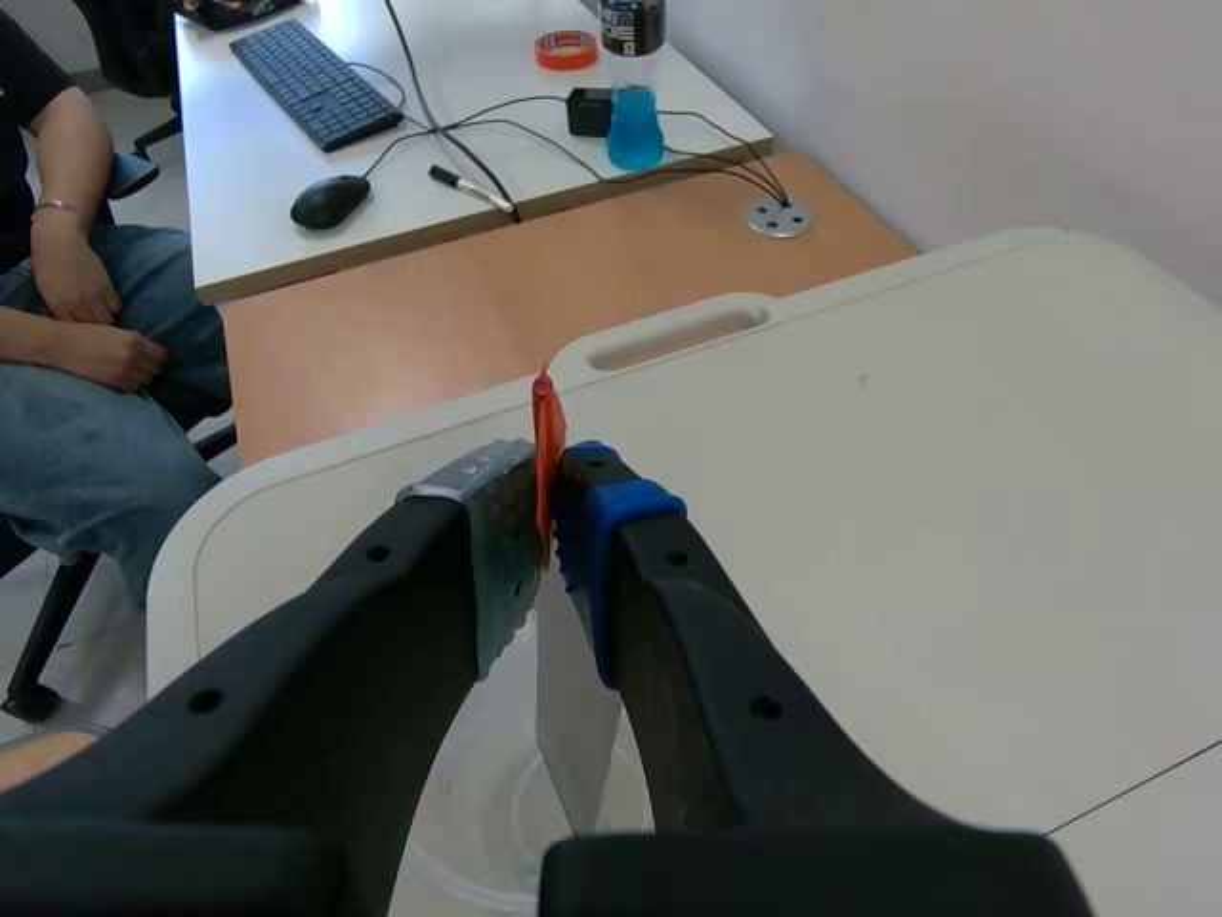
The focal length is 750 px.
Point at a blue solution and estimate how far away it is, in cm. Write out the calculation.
Pixel: (634, 144)
Edge pixels: (611, 127), (659, 127)
Apparent span = 659 - 611 = 48 px
Physical span ≈ 5.6 cm
Depth = focal length * physical span / apparent span = 750 * 5.6 / 48 = 87.5 cm
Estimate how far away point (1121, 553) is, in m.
0.306
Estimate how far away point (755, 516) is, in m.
0.326
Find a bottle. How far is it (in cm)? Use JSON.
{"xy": [638, 67], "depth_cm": 81.2}
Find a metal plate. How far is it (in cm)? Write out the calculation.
Pixel: (774, 220)
Edge pixels: (747, 218), (814, 218)
Apparent span = 814 - 747 = 67 px
Physical span ≈ 7.4 cm
Depth = focal length * physical span / apparent span = 750 * 7.4 / 67 = 82.8 cm
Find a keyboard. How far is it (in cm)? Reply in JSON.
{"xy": [316, 86], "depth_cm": 102.7}
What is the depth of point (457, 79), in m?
1.054
